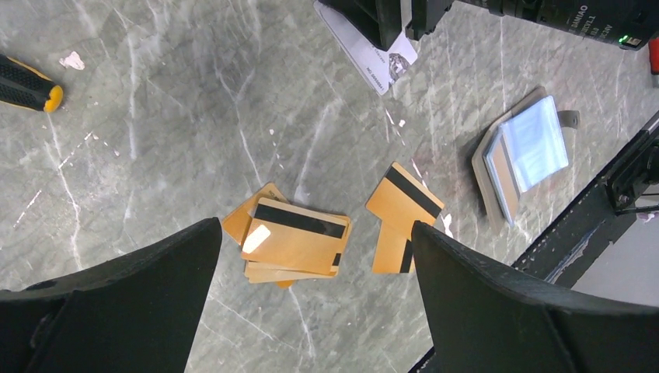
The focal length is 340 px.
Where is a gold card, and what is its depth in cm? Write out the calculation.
Location: (394, 259)
Edge pixels: (393, 229), (393, 273)
Size in the image = 273 - 229 = 44 px
Actual size ≈ 4.8 cm
Depth = focal length × actual size / size in the image = 340 × 4.8 / 44 = 37.1 cm
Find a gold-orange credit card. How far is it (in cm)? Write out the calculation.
Location: (403, 203)
Edge pixels: (387, 224), (421, 183)
Size in the image = √((421 - 387)² + (224 - 183)²) = 53 px
Actual size ≈ 5.5 cm
Depth = focal length × actual size / size in the image = 340 × 5.5 / 53 = 35.3 cm
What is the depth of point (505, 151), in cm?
36.4
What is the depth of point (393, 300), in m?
0.36
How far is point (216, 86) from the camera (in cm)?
25.0
